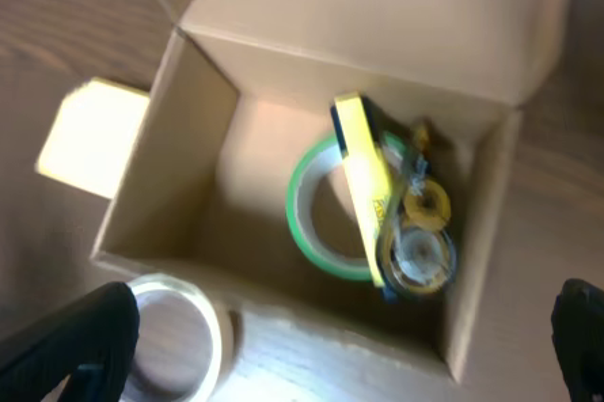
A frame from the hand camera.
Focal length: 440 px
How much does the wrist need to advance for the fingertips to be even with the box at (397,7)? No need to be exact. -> About 7 inches along the axis.
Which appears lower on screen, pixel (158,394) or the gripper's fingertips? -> Pixel (158,394) is lower in the camera image.
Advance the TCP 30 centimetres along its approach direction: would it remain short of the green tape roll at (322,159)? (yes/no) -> no
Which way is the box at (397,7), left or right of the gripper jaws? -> Right, judging by the image.
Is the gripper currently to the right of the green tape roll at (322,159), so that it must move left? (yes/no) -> yes
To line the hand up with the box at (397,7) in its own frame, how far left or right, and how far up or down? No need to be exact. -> To line the gripper up with the box at (397,7) in its own frame, it should move 1 inch right and 2 inches up.
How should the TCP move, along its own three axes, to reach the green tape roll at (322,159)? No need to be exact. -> Move 1 inch to the left, 2 inches down and 7 inches forward.
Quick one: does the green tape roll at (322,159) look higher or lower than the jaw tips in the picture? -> The green tape roll at (322,159) is higher in the picture.
